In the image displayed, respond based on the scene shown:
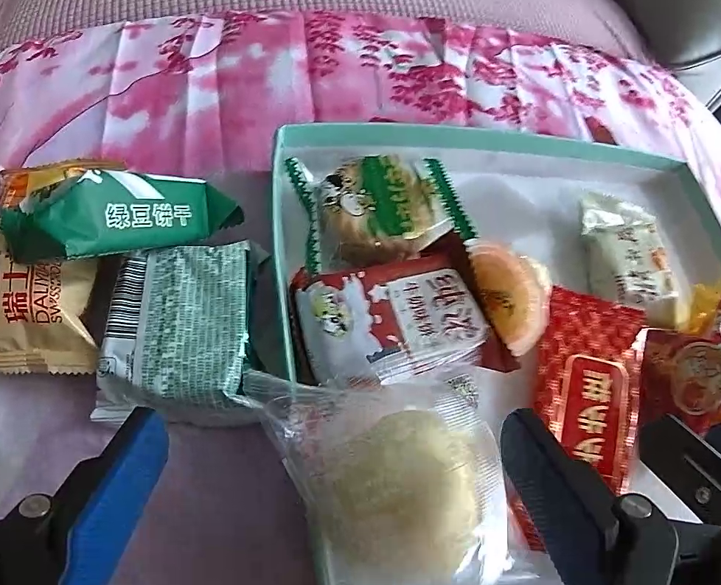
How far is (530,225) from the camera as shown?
231mm

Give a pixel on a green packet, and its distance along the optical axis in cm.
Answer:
[127, 219], 13.2 cm

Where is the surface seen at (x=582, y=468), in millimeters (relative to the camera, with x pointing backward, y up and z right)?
(-82, -37, 47)

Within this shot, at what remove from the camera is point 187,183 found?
16.1 centimetres

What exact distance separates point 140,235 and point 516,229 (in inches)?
7.07

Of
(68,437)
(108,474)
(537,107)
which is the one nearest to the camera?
(108,474)

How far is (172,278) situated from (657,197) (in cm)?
31.7

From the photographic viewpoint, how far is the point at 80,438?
5.58 inches

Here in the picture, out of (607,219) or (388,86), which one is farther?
(388,86)

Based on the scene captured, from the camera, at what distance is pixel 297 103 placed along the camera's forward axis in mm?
235

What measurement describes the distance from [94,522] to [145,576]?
91mm

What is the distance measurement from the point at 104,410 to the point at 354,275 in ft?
0.339

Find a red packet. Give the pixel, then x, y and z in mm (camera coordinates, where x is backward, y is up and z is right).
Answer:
(588, 387), at (-176, -41, 99)

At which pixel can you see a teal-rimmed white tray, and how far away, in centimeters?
[450,135], 21.5 centimeters

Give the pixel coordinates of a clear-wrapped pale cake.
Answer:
(399,482)

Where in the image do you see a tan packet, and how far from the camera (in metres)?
[27,320], 0.127 metres

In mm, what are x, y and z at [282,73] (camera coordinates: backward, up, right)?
(-245, 131, -45)

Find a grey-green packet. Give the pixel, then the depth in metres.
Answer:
[181,328], 0.143 metres

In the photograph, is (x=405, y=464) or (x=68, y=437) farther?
(x=68, y=437)

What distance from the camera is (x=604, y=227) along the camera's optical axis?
8.82 inches

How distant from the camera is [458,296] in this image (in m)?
0.171

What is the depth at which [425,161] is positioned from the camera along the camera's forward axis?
0.714ft

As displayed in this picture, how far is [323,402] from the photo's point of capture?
13.7 cm
